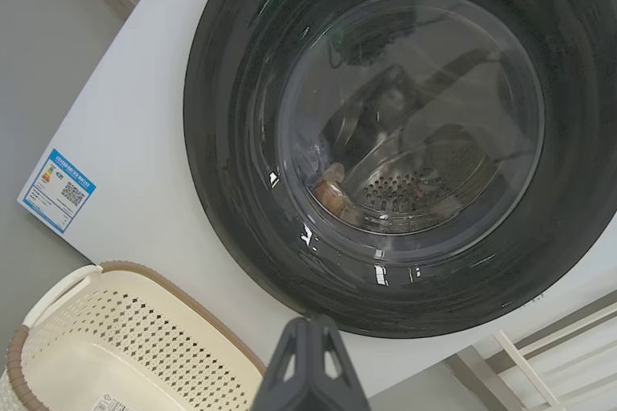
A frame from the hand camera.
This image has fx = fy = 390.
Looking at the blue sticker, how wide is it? about 0.064 m
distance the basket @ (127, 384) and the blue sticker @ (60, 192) about 0.260 m
